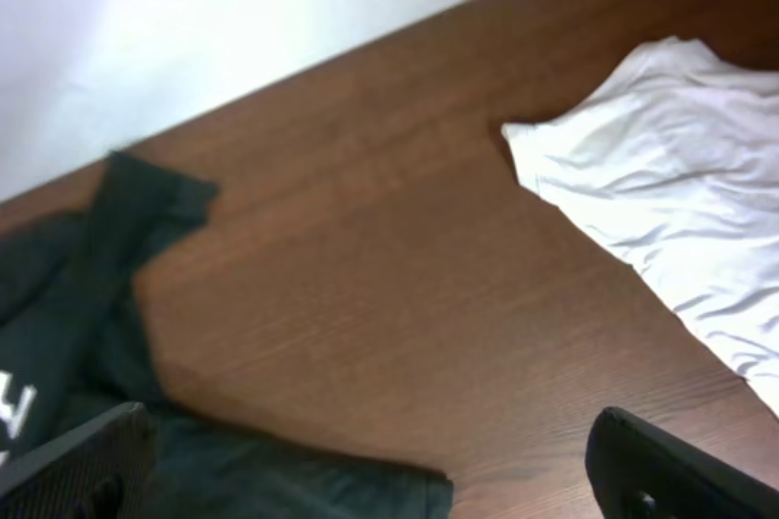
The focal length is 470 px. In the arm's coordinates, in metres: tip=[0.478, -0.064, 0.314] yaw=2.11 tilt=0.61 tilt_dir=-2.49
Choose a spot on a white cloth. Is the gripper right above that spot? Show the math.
White cloth: at (690, 173)
Where the gripper would land: (400, 363)
Gap right in the picture ≈ 0.257 m
Gap up in the picture ≈ 0.167 m
Picture right, in the arm's axes = (cos(yaw), sin(yaw)) = (cos(2.11), sin(2.11)) = (-0.513, 0.858)
Picture up, in the arm's axes = (-sin(yaw), cos(yaw)) = (-0.858, -0.513)
Move = gap right × picture right + gap up × picture up = 0.257 × (-0.513, 0.858) + 0.167 × (-0.858, -0.513) = (-0.275, 0.135) m
New position = tip + move = (0.478, -0.064) + (-0.275, 0.135) = (0.203, 0.071) m
Distance to move = √((-0.275)² + 0.135²) = 0.306 m
Lined up (within 0.02 m)? 0.306 ≥ 0.02, so no
